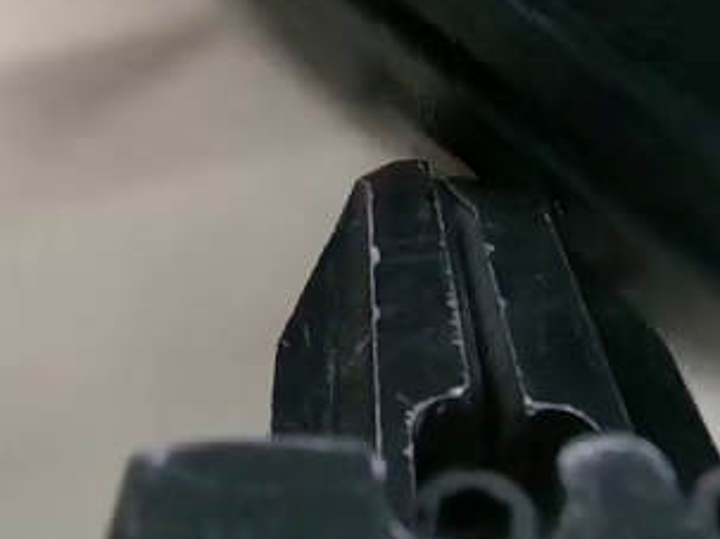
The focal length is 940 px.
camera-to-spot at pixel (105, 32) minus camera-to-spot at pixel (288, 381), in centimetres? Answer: 3.5 centimeters
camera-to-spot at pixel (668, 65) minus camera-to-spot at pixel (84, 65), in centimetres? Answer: -3.5 centimeters
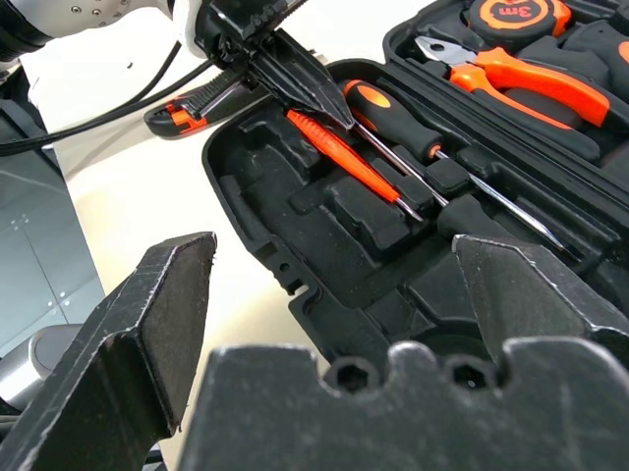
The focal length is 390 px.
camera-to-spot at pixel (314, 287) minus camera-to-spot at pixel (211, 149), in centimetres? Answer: -6.7 centimeters
